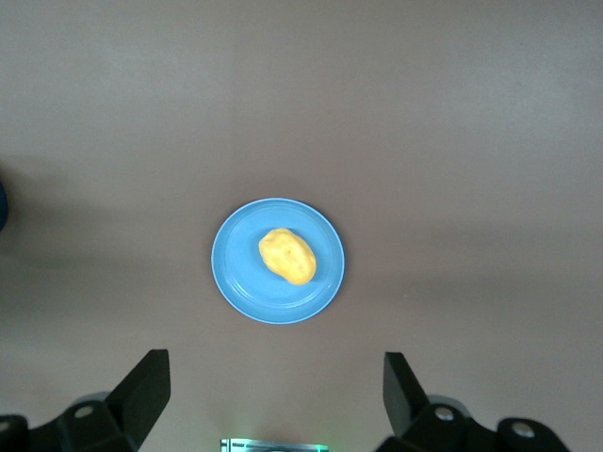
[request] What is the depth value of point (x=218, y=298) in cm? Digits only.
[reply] 58.5
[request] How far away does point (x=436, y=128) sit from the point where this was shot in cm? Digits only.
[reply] 51.2
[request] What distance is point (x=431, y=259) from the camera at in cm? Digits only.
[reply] 55.7
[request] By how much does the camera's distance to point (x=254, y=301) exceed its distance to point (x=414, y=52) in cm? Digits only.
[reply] 8.4
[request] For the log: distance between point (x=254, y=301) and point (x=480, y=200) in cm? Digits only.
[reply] 37.4
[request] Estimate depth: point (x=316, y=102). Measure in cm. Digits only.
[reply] 50.9
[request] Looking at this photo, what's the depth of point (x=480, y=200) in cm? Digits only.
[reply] 53.3
